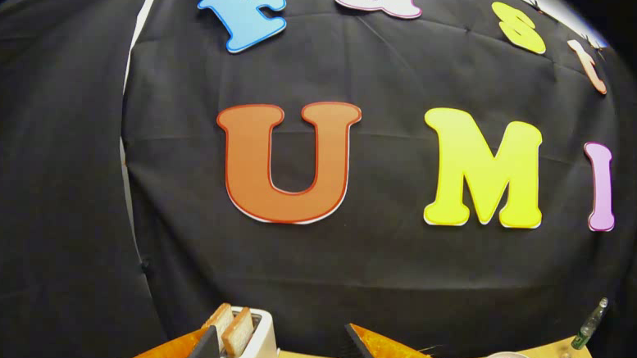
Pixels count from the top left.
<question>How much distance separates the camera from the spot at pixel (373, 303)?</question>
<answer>About 50.6 centimetres.</answer>
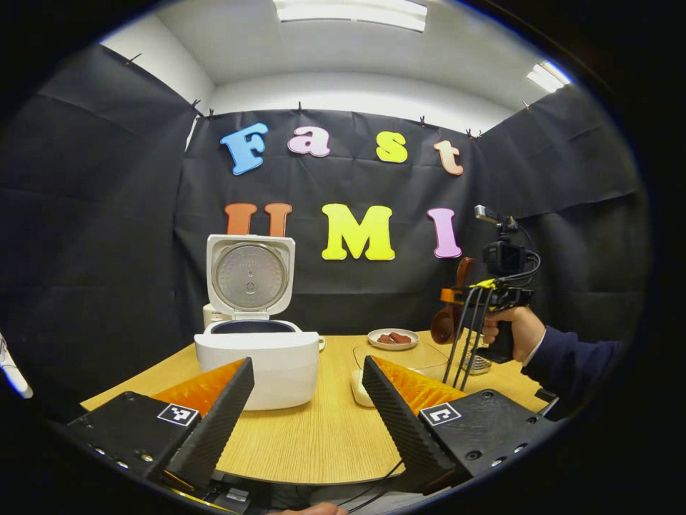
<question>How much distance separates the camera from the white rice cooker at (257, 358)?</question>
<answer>About 27.8 centimetres.</answer>
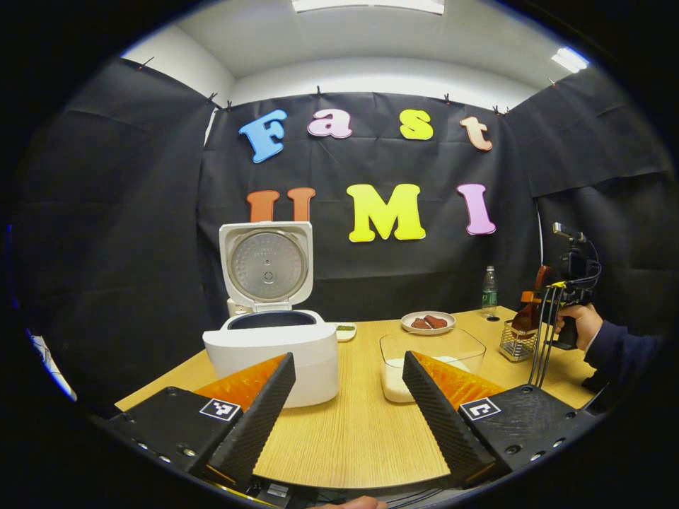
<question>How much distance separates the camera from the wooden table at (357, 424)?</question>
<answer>About 24.7 centimetres.</answer>
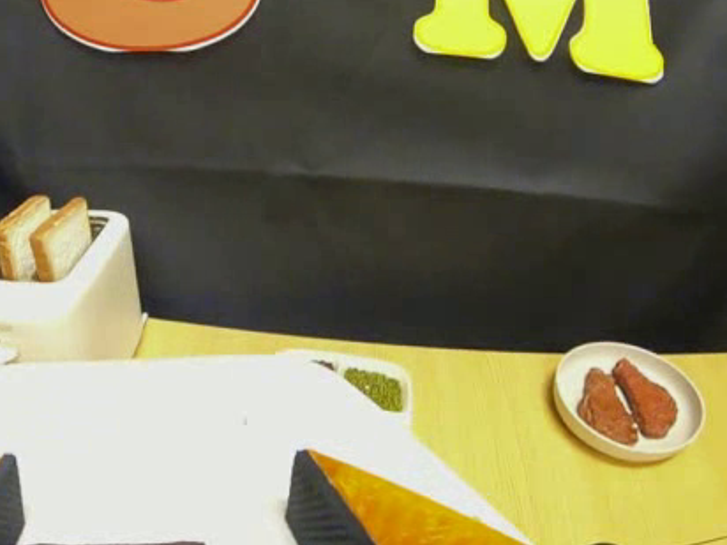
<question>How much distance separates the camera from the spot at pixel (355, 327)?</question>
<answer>About 72.2 centimetres.</answer>
